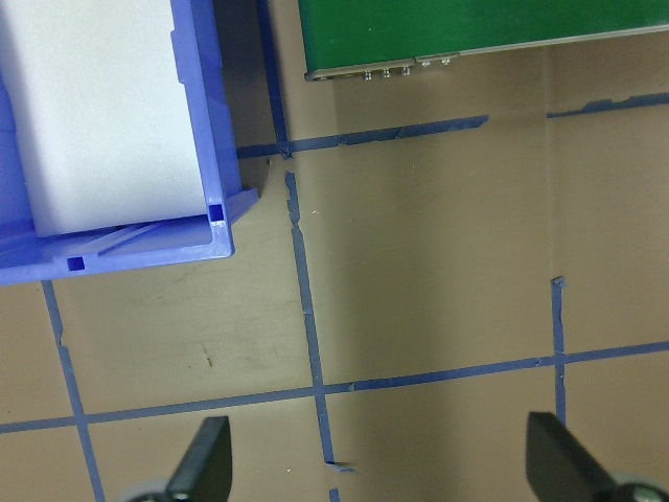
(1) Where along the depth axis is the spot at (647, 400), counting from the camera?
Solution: The spot at (647, 400) sits about 0.482 m away.
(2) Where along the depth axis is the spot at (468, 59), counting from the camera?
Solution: The spot at (468, 59) sits about 0.415 m away.
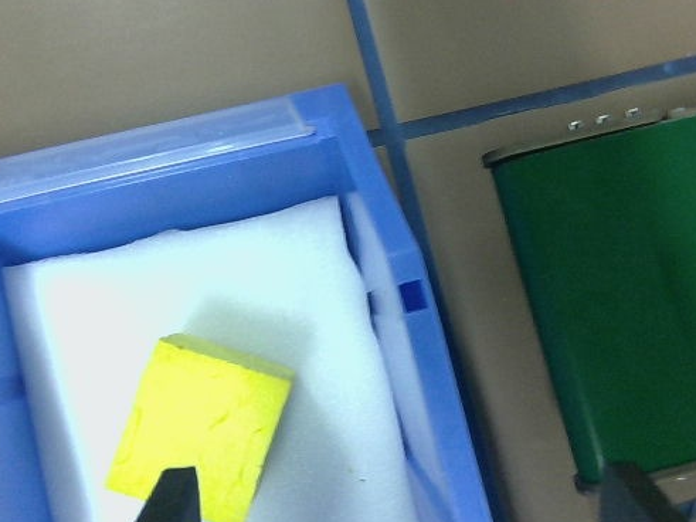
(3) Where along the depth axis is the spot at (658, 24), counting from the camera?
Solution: The spot at (658, 24) sits about 0.373 m away.
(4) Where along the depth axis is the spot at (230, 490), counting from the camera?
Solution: The spot at (230, 490) sits about 0.257 m away.
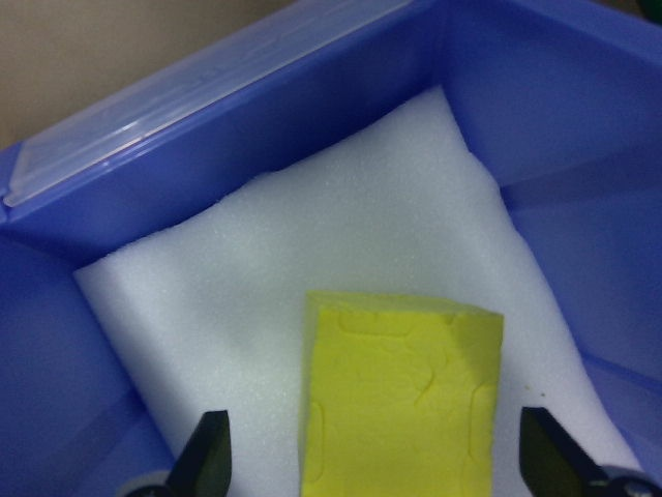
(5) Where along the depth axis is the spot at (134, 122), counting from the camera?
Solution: The spot at (134, 122) sits about 0.162 m away.
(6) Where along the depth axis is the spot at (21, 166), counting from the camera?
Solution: The spot at (21, 166) sits about 0.163 m away.
